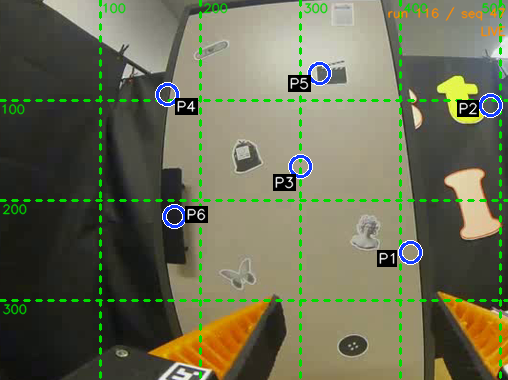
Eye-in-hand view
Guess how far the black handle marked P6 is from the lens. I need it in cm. 42.3cm
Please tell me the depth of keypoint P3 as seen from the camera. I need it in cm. 40.7cm
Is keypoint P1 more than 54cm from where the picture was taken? no
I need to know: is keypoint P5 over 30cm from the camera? yes
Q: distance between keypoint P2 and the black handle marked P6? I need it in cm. 131.0cm
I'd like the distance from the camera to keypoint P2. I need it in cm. 99.6cm
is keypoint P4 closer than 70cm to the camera yes
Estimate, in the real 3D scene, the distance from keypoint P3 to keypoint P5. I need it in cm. 16.0cm
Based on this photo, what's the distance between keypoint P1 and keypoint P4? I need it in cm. 45.1cm
